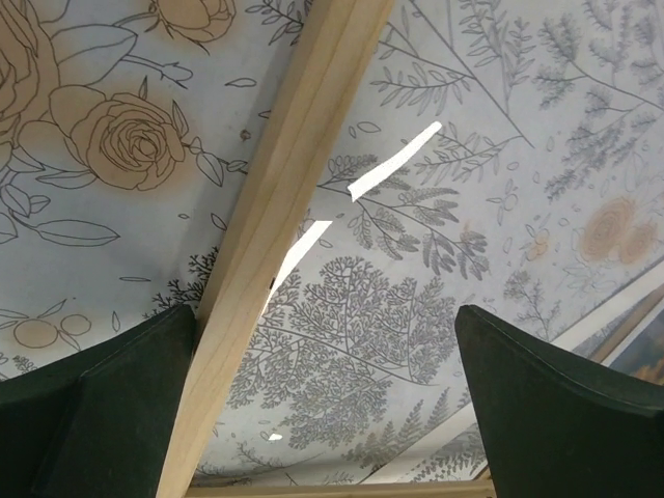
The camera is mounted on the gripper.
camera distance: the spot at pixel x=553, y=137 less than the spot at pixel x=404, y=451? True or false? True.
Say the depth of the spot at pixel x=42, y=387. 7.8 centimeters.
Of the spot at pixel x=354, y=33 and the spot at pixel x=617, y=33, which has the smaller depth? The spot at pixel x=354, y=33.
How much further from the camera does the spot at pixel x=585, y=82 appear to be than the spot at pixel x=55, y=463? 11.1 centimeters.
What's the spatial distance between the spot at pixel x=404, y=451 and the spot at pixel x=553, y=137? 19.2 centimeters.
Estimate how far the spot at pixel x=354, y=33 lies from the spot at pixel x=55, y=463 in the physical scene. 12.6 centimeters.
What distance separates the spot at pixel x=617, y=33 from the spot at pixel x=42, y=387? 22.5 centimeters.
